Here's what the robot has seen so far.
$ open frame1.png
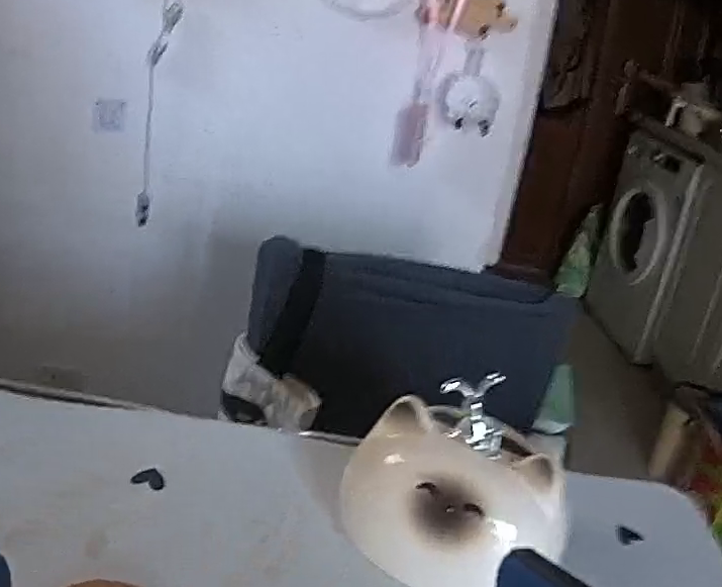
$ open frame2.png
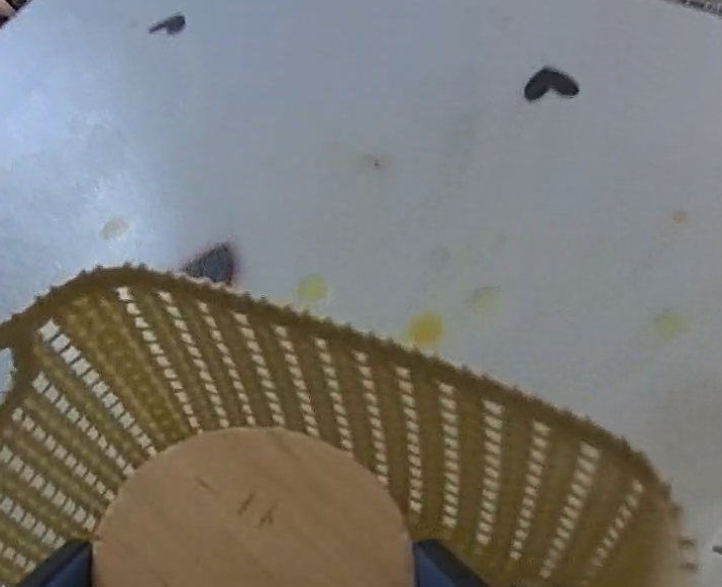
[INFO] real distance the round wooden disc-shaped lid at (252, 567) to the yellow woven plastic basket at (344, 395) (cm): 8.2
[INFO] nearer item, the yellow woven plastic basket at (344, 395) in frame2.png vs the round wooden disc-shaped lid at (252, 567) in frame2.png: round wooden disc-shaped lid
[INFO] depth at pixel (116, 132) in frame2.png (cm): 40.1
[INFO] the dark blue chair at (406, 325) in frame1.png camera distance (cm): 84.4
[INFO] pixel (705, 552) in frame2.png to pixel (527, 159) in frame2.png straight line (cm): 19.2
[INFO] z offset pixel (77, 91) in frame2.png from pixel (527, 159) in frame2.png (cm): 9.7
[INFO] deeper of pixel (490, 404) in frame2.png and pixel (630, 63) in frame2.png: pixel (630, 63) in frame2.png
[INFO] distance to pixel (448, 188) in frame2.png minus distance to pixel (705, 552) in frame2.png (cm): 11.4
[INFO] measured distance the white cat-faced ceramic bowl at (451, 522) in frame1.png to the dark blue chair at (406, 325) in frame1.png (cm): 37.4
